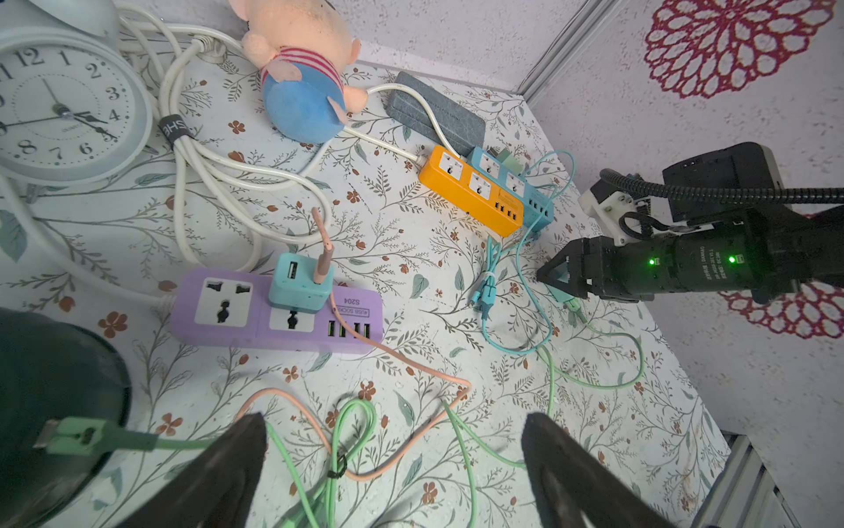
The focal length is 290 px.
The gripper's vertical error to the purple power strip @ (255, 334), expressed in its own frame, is 52 mm down.
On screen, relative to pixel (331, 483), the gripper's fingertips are higher.
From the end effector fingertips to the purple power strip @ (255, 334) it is 159 mm.
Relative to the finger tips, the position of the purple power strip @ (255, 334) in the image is higher.
